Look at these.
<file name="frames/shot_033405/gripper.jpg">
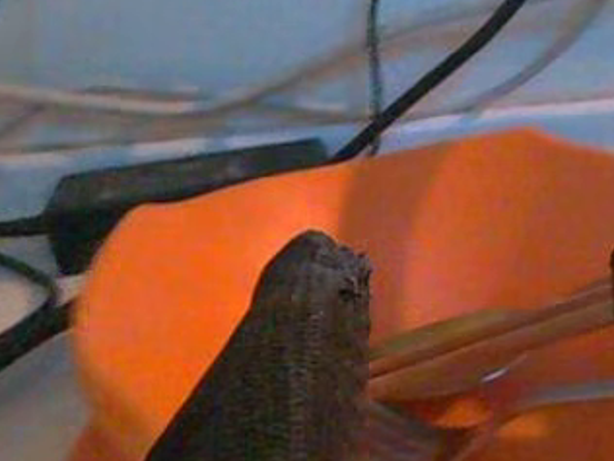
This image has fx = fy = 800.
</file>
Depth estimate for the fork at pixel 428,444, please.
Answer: Approximately 212 millimetres
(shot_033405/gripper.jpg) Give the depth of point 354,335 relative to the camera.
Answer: Approximately 91 millimetres
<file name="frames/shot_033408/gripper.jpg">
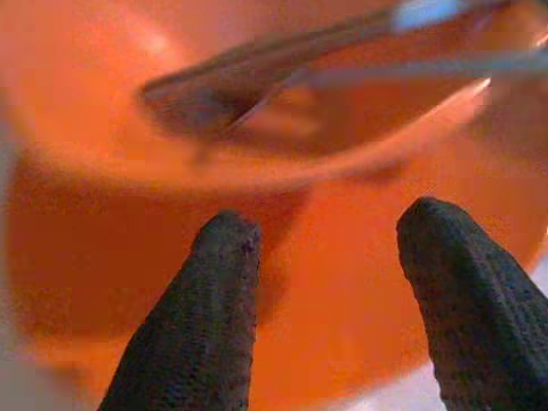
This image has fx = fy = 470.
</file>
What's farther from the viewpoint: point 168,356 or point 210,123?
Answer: Point 210,123
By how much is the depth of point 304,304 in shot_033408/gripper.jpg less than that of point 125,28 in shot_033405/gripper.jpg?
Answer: 242 millimetres
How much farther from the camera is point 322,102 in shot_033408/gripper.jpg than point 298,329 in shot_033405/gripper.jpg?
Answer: 121 millimetres
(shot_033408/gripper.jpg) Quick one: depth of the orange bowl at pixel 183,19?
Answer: Approximately 218 millimetres
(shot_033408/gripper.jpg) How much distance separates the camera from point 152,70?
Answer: Approximately 208 millimetres
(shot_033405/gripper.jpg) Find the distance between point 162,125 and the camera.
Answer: Approximately 418 millimetres
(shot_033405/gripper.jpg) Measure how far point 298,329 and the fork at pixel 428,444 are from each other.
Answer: Approximately 144 millimetres
